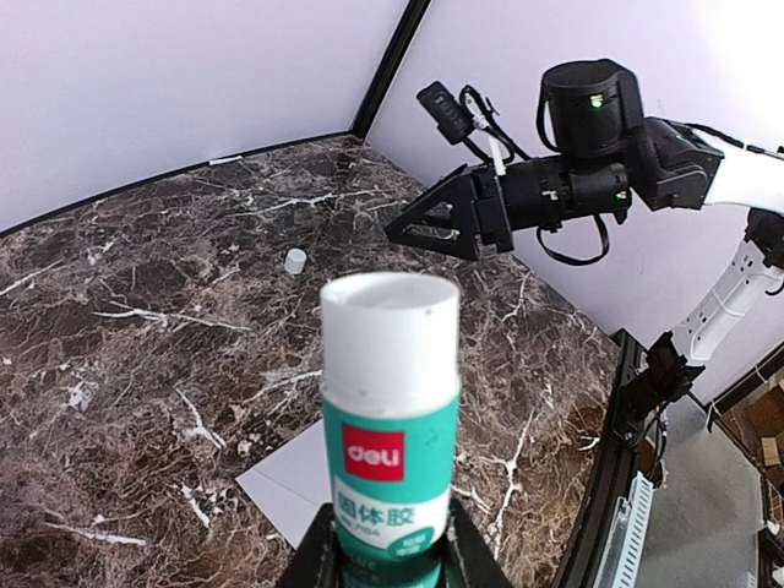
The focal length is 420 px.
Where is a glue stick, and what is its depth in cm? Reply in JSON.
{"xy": [390, 388], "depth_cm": 5.9}
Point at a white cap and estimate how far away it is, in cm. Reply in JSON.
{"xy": [390, 324], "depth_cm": 5.7}
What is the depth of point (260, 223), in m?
0.549
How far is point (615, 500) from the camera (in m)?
0.452
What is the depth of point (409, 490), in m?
0.064
